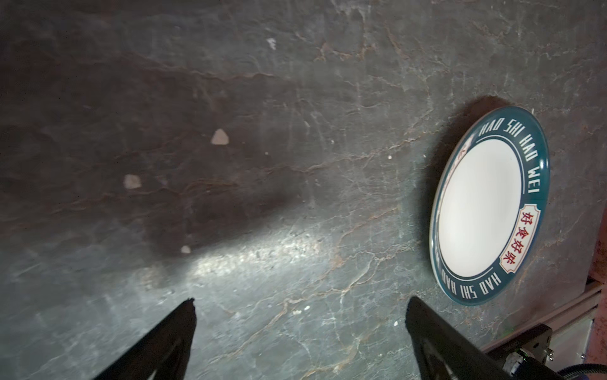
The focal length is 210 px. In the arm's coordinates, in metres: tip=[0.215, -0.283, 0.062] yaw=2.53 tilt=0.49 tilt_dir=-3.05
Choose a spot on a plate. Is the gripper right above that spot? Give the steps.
Plate: at (492, 192)
Spot straight below the gripper: (268, 257)
Gap right in the picture ~ 0.234 m
Gap up in the picture ~ 0.027 m
Picture right, in the arm's axes = (cos(yaw), sin(yaw)) = (cos(2.53), sin(2.53)) = (-0.819, 0.574)
Picture up, in the arm's axes = (-sin(yaw), cos(yaw)) = (-0.574, -0.819)
Move = gap right * picture right + gap up * picture up = 0.234 * (-0.819, 0.574) + 0.027 * (-0.574, -0.819) = (-0.207, 0.112) m
Goal = tip + move = (0.215, -0.283) + (-0.207, 0.112) = (0.008, -0.171) m
Length of the move = sqrt((-0.207)**2 + 0.112**2) = 0.235 m
Lined up (within 0.02 m)? 0.235 >= 0.02, so no
